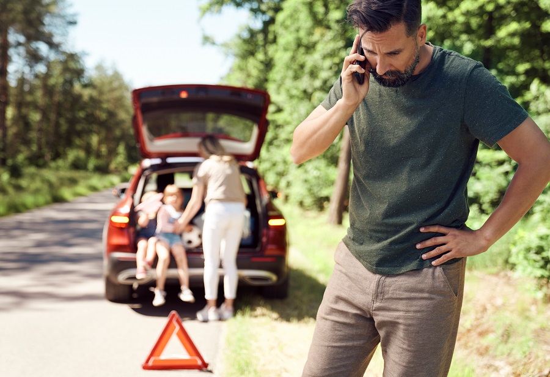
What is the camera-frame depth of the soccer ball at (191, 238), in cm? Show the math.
Opposite edges: (192, 226), (192, 248)
Physical span parallel to the image plane ≈ 27.3 cm
Span in the image = 248 − 226 = 22 px
Focal length ≈ 530 px
Distance from the camera = focal length × physical span ÷ span in the image = 530 × 27.3 ÷ 22 = 657.7 cm
